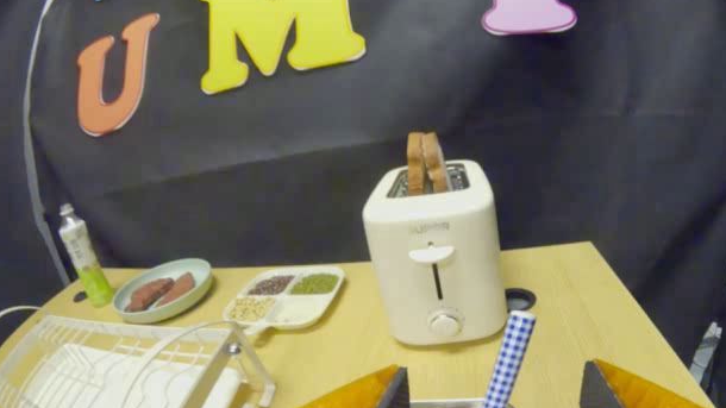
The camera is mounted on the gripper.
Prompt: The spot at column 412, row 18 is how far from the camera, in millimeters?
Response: It's roughly 589 mm from the lens.

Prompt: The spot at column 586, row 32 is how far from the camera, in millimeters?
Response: It's roughly 518 mm from the lens.

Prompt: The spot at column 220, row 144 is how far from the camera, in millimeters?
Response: It's roughly 722 mm from the lens.

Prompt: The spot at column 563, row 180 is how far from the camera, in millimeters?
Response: It's roughly 596 mm from the lens.

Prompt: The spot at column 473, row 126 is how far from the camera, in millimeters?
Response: It's roughly 611 mm from the lens.

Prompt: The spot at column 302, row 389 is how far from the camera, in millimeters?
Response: It's roughly 339 mm from the lens.

